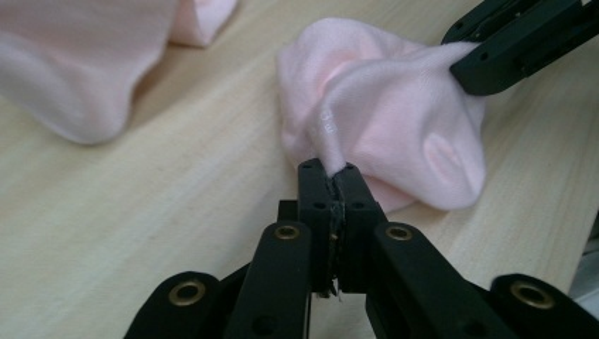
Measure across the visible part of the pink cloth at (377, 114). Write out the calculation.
Actual size ≈ 8.1 cm
Opposite edges: (283, 114), (483, 114)
Size in the image = 483 − 283 = 200 px
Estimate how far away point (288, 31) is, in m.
0.17
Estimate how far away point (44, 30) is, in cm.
10.2
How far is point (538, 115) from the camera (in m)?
0.16
